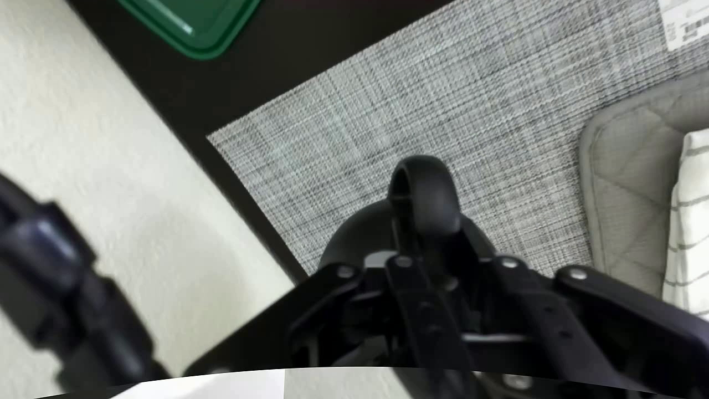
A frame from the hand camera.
From where this photo was taken, how far away is the surface at (630, 74)?
A) 283 mm
B) 197 mm
C) 407 mm

A

How far does the grey placemat at (499, 111) lie from the point of view of this shot?
A) 582 mm
B) 301 mm

B

Find the distance between the surface at (433, 190) and the camera.
A) 99 mm
B) 65 mm
C) 42 mm
D) 153 mm

D

What is the distance between the camera and the surface at (255, 267)?
A) 1439 mm
B) 718 mm
C) 359 mm

C

How much is the distance from the surface at (433, 190) to the surface at (561, 181)?
A) 117 mm
B) 218 mm

B

Checking: how far is the grey placemat at (499, 111) from the surface at (630, 74)?
A) 34 mm
B) 144 mm
C) 56 mm
D) 90 mm

D

How much distance lies between the surface at (591, 285) and the surface at (472, 366), point to point?
A) 114 mm
B) 30 mm
C) 15 mm
D) 59 mm

D

